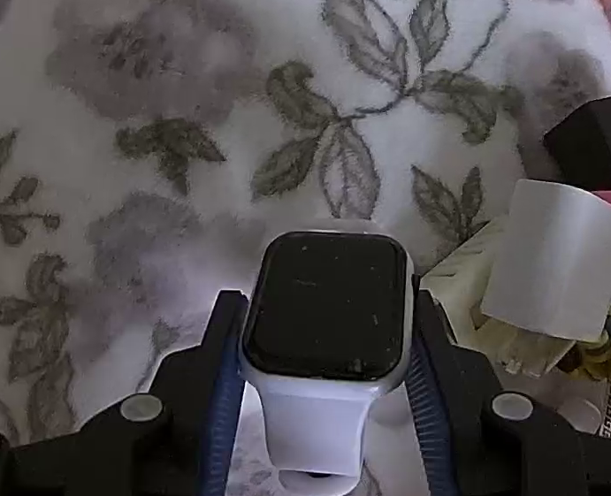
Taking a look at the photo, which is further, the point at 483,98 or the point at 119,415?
the point at 483,98

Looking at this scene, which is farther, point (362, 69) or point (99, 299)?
point (362, 69)

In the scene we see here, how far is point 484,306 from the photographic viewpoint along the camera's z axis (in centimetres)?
14.9

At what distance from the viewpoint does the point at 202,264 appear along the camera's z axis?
0.173 m

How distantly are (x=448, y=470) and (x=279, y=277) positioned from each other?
0.053 meters

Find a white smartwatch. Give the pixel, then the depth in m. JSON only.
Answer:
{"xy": [326, 312], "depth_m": 0.105}

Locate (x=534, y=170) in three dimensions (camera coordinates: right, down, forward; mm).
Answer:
(92, -29, 202)

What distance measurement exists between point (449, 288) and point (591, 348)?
0.198 feet

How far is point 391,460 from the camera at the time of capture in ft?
0.602

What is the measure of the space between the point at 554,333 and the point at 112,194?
0.141 m

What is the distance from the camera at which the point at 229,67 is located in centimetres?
17.8

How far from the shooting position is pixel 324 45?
186mm

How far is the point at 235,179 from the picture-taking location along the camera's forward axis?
0.177 meters

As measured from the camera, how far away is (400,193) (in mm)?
189

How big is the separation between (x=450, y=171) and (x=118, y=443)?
15.7 centimetres

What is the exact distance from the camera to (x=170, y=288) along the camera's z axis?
0.170m

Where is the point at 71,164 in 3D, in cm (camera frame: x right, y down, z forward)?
(-7.7, -2.5, 16.5)

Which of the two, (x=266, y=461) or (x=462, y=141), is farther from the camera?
(x=462, y=141)
